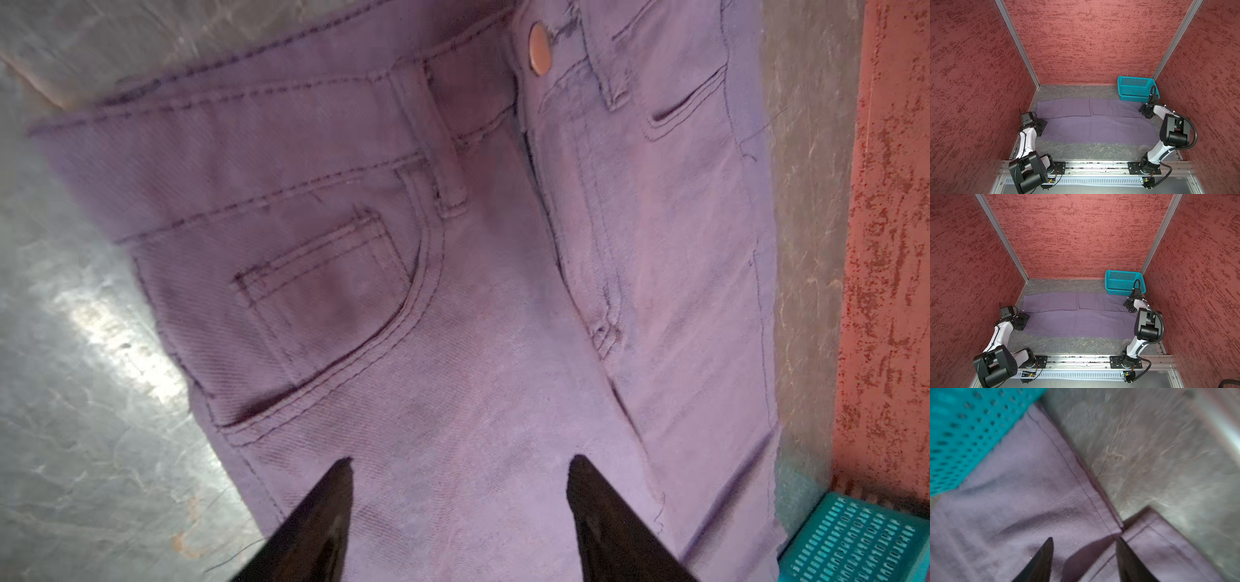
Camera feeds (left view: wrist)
Input: On which side, left or right, of the fingers is the button at (539, 48)?
Output: right
Input: Which direction, up or down in its own view, must the hand go to point right at the button at (539, 48)?
Output: up
Input: Estimate how much forward motion is left before the fingertips come level with the button at (539, 48). (Unit: cm) Number only.
Output: 11
